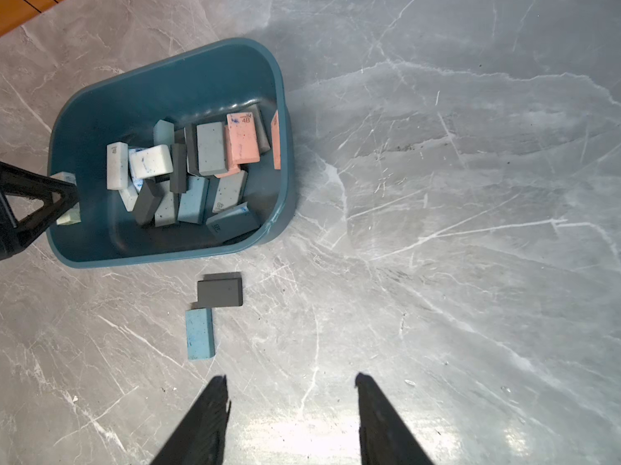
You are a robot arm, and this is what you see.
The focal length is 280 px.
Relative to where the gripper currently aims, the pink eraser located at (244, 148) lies 46mm left and 38mm up.
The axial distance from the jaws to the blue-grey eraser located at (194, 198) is 204mm.
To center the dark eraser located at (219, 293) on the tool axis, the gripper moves 72mm left and 79mm down.
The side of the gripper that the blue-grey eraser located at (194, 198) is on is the left.
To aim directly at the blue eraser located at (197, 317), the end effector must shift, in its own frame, down.
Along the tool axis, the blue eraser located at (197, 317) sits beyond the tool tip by 145mm.
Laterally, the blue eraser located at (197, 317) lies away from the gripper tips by 94mm left.
